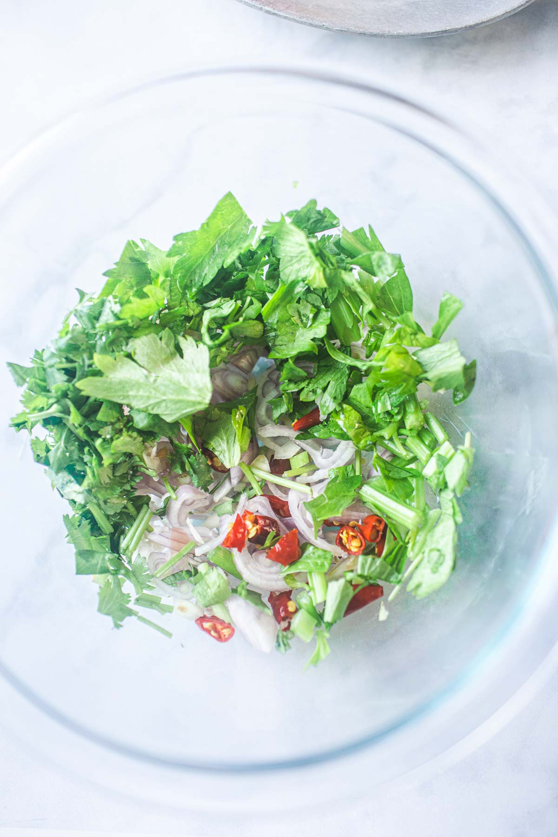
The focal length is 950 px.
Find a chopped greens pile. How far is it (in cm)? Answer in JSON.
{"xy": [200, 430], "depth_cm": 34.6}
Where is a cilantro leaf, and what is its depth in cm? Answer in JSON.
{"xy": [154, 376], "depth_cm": 31.3}
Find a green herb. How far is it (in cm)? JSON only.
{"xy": [333, 500], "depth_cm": 33.6}
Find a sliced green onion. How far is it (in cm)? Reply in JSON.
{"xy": [280, 481], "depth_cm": 34.9}
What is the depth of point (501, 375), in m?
0.35
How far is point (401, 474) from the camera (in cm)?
33.4
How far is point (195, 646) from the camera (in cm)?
36.6
